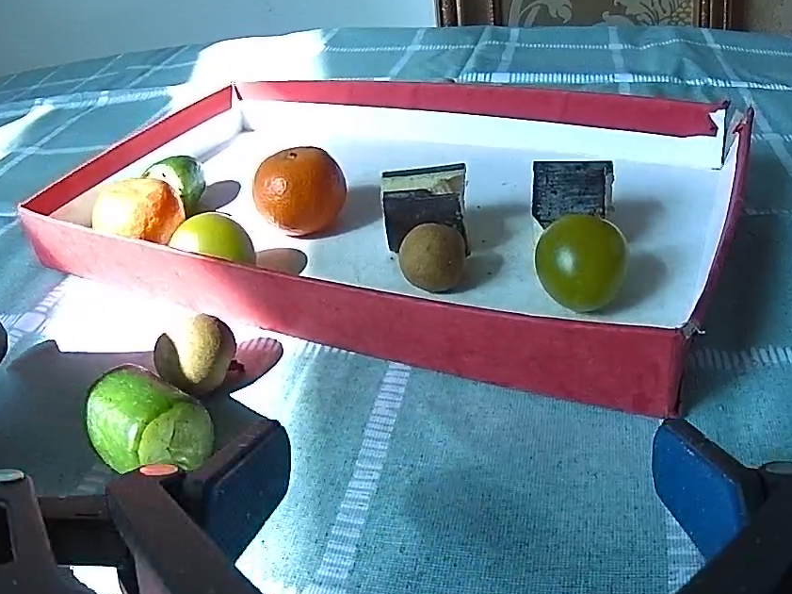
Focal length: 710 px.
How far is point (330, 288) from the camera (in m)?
0.226
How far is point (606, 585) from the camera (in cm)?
16.2
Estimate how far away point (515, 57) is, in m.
0.564
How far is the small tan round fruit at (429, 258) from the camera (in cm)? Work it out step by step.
Actual size: about 2.5 cm
Edge pixels: (398, 258), (464, 258)
Size in pixels = 464 - 398 = 66 px
Distance from the camera = focal length * actual size / size in pixels = 710 * 2.5 / 66 = 26.9 cm
